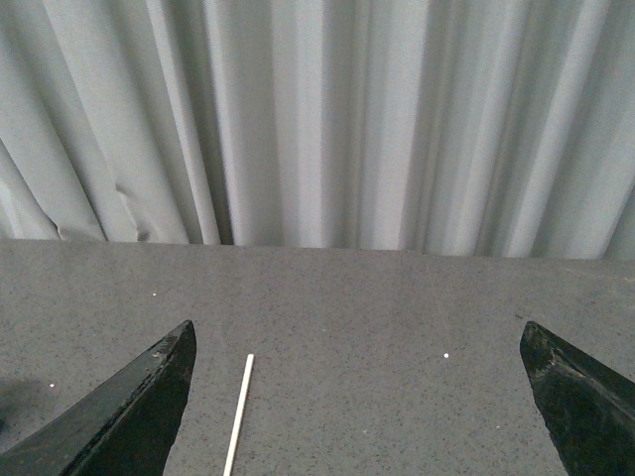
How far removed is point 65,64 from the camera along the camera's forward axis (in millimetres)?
558

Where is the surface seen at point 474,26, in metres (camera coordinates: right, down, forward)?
(0.214, -0.296, 0.534)

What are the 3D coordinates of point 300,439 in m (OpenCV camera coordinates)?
(-0.017, 0.191, 0.380)

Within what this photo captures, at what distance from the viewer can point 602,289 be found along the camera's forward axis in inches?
23.04

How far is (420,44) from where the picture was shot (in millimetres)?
524

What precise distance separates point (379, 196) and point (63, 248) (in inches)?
21.96

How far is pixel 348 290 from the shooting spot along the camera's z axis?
0.583 meters

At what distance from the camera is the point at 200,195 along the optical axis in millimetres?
660

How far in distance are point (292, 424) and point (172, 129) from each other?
1.553ft

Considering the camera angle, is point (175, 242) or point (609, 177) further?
point (175, 242)

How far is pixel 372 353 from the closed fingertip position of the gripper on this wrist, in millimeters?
396

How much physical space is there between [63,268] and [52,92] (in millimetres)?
272

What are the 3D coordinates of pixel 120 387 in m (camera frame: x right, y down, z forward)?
(-0.037, 0.027, 0.073)

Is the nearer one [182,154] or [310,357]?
[310,357]

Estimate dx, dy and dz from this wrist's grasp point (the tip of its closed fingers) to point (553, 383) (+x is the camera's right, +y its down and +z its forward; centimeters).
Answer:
(4.4, 0.9, -1.4)

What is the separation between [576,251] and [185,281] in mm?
662

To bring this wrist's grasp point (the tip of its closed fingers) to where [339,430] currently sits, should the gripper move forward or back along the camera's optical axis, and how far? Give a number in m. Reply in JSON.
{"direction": "forward", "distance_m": 0.287}

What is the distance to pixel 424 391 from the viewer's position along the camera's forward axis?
0.428 meters

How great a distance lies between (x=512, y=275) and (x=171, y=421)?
0.629 metres

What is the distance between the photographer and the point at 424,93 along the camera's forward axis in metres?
0.567

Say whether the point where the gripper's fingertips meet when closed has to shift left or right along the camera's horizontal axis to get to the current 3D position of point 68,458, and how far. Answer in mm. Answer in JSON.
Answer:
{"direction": "left", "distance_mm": 45}

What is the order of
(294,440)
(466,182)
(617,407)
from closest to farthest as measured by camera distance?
(617,407) → (294,440) → (466,182)

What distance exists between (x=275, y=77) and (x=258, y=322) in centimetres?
36.0

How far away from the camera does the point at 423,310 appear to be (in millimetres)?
543

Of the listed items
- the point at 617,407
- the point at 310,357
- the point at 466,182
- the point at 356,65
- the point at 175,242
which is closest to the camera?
the point at 617,407

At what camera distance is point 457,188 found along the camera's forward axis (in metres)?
0.647

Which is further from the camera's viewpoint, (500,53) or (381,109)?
(381,109)
